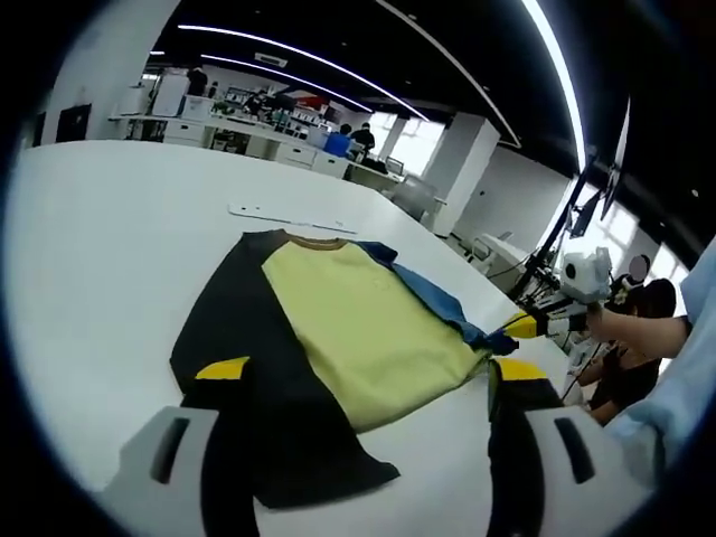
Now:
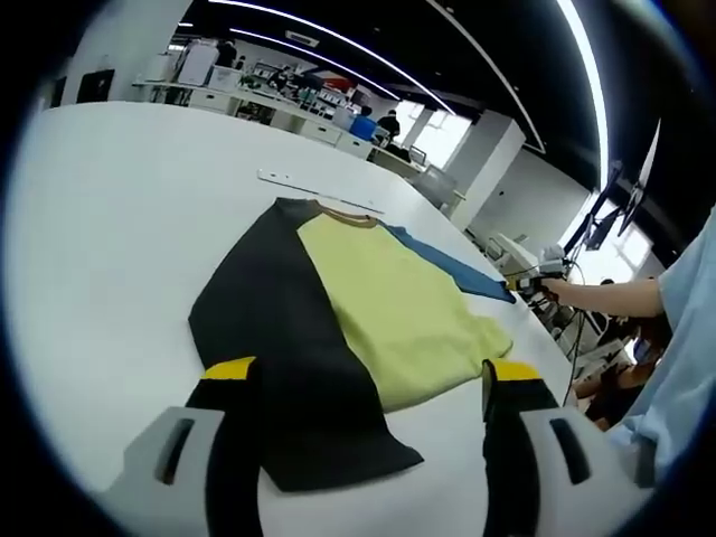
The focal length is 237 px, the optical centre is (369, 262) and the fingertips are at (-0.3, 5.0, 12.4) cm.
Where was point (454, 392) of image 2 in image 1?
[431, 405]
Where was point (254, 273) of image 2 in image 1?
[224, 311]
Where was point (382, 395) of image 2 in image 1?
[350, 417]
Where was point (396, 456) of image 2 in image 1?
[372, 472]
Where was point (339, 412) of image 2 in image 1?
[310, 435]
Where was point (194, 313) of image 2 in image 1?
[174, 355]
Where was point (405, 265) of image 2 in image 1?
[374, 285]
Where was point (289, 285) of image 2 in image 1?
[256, 319]
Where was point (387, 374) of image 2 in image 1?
[355, 397]
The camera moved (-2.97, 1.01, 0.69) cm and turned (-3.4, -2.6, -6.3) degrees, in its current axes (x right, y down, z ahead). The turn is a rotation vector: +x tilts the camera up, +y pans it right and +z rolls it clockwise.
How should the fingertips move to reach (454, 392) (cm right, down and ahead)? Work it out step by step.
Same point in image 1: (431, 405)
Lens distortion: too large to triangulate
Depth ≈ 21.0 cm
Right of the camera ≈ 9.0 cm
Down from the camera ≈ 13.7 cm
Offset = (right, down, depth) - fingertips = (9.0, 13.7, 21.0) - (-0.3, 5.0, 12.4) = (9.3, 8.7, 8.6) cm
Between the fingers? no
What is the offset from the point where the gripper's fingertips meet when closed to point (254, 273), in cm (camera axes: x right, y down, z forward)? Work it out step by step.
Same point in image 1: (224, 311)
Lens distortion: too large to triangulate
Depth ≈ 18.9 cm
Right of the camera ≈ -10.1 cm
Down from the camera ≈ 1.0 cm
Offset = (right, down, depth) - fingertips = (-10.1, 1.0, 18.9) - (-0.3, 5.0, 12.4) = (-9.8, -4.0, 6.5) cm
Between the fingers? no
